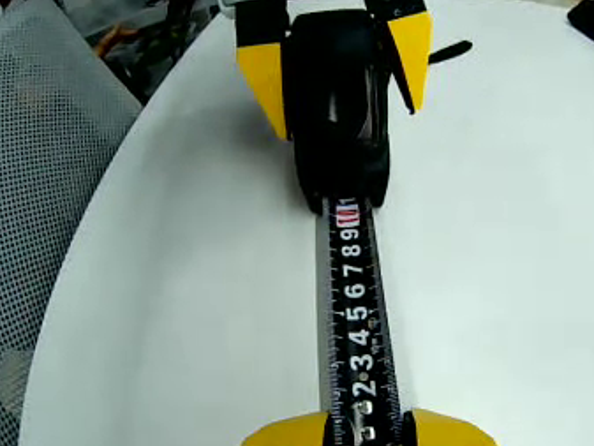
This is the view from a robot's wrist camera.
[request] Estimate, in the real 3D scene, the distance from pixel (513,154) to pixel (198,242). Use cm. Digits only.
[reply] 18.8
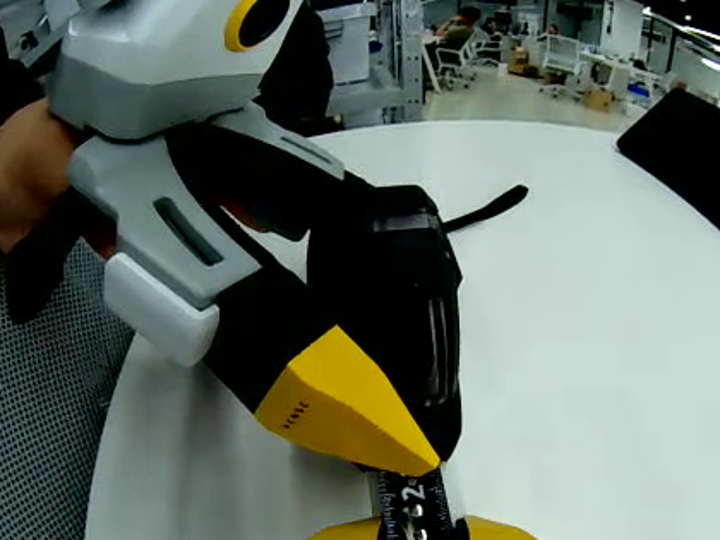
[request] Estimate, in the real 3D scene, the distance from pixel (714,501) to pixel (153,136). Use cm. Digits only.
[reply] 26.7
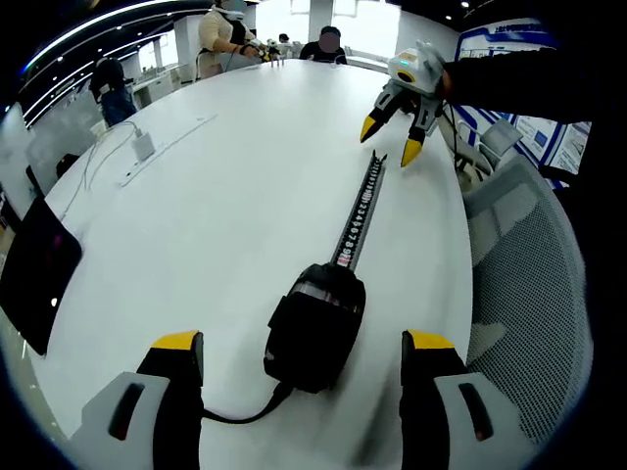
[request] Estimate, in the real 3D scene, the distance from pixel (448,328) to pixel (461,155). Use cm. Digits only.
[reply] 181.5
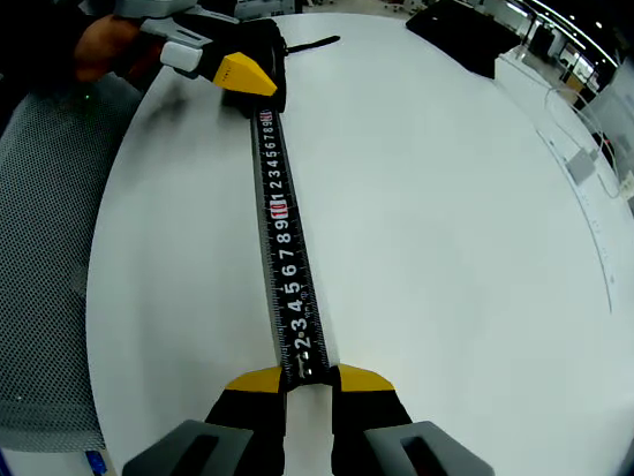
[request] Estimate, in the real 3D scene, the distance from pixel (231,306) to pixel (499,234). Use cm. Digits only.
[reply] 20.6
